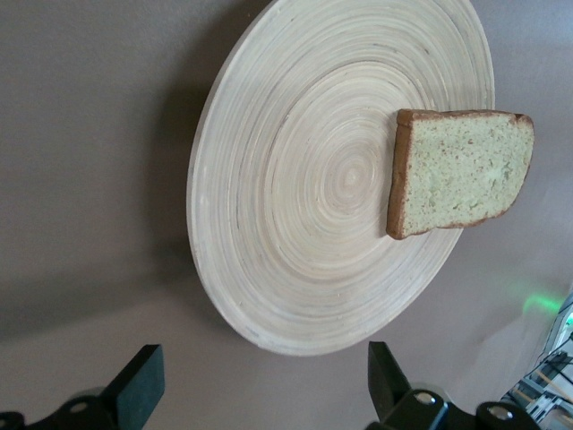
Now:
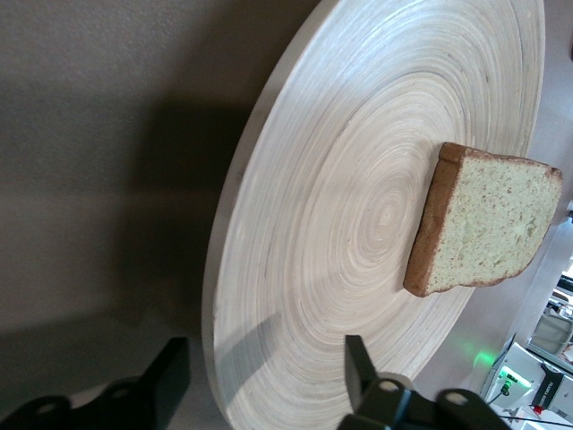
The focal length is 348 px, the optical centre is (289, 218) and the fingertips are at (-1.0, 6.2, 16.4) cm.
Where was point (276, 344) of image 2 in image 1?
[260, 274]
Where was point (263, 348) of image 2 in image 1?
[248, 276]
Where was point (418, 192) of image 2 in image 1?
[382, 154]
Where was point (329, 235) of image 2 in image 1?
[295, 197]
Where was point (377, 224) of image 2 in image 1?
[343, 184]
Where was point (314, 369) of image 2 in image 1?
[302, 295]
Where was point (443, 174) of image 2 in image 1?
[401, 136]
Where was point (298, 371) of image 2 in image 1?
[286, 295]
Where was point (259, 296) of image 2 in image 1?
[235, 241]
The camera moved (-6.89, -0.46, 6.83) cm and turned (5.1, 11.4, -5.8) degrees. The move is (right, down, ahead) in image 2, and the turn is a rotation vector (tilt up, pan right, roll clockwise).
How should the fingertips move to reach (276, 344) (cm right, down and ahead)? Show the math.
Same point in image 1: (260, 274)
Lens distortion: small
Without the rotation = (260, 274) rotated by (-5.1, -11.4, 5.8) degrees = (179, 302)
Parallax in x = 179 - 276 = -97 px
Pixels from centre = 179 - 289 = -110 px
Depth = (focal length * move right - pixels from centre * move ahead) / parallax = (348 * (-6.89) - (-110) * 6.83) / (-97) = (-2397.72 - (-751.3)) / (-97) = -1646.42 / (-97) = 17.0 cm
Right of the camera = (x - centre x) * depth / focal length = (276 - 289) * 17.0 / 348 = -0.6 cm
Down from the camera = (y - centre y) * depth / focal length = (344 - 218) * 17.0 / 348 = 6.2 cm
From the fingertips = (right, down, depth) - fingertips = (-0.6, 6.2, 17.0) - (-1.0, 6.2, 16.4) = (0.4, 0.0, 0.6) cm
Between the fingers? maybe
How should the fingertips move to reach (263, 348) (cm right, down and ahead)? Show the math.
Same point in image 1: (248, 276)
Lens distortion: small
Without the rotation = (248, 276) rotated by (-5.1, -11.4, 5.8) degrees = (166, 304)
Parallax in x = 166 - 263 = -97 px
Pixels from centre = 166 - 289 = -123 px
Depth = (focal length * move right - pixels from centre * move ahead) / parallax = (348 * (-6.89) - (-123) * 6.83) / (-97) = (-2397.72 - (-840.09)) / (-97) = -1557.63 / (-97) = 16.1 cm
Right of the camera = (x - centre x) * depth / focal length = (263 - 289) * 16.1 / 348 = -1.2 cm
Down from the camera = (y - centre y) * depth / focal length = (348 - 218) * 16.1 / 348 = 6.0 cm
From the fingertips = (right, down, depth) - fingertips = (-1.2, 6.0, 16.1) - (-1.0, 6.2, 16.4) = (-0.2, -0.2, -0.3) cm
Between the fingers? yes
